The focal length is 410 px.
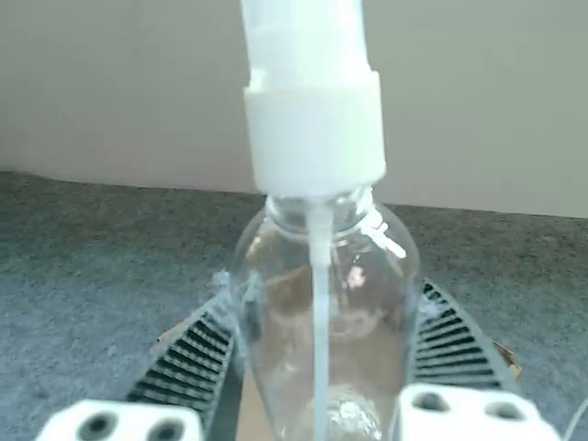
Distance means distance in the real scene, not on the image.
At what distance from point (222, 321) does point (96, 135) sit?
44.8cm

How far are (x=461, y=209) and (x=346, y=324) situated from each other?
1.218 ft

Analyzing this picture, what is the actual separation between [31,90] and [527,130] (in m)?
0.520

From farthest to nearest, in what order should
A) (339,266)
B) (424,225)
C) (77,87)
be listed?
(77,87) > (424,225) > (339,266)

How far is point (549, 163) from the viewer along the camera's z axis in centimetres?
38.8

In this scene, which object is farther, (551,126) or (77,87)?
(77,87)

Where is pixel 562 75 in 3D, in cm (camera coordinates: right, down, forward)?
(22.4, -11.9, 34.5)

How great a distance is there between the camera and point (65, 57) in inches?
17.20

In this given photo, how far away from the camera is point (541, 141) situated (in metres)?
0.378

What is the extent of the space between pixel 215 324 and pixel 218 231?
31.8 centimetres

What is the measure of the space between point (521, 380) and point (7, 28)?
565 mm

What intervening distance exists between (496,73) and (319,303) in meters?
0.339

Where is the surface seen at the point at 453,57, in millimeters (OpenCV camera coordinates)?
(137, -138, 356)

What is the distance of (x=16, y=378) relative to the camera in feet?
0.961

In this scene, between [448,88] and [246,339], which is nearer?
[246,339]

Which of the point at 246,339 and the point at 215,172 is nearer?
the point at 246,339

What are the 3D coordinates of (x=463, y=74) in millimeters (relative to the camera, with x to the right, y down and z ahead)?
(148, -125, 362)

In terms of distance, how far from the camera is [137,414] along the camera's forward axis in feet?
0.247

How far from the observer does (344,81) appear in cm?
8.1

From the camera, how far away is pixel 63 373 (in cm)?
29.5

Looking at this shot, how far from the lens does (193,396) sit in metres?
0.088

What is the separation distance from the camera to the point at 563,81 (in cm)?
34.7

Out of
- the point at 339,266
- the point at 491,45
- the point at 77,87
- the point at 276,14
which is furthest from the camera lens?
the point at 77,87
